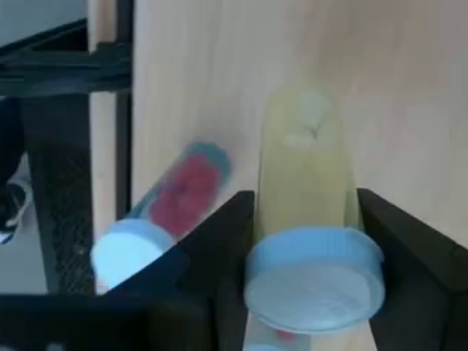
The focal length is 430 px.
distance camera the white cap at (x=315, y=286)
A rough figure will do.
In this image, the depth of the white cap at (x=315, y=286) is roughly 0.08 m.
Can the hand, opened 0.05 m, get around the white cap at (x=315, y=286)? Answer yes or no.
Yes
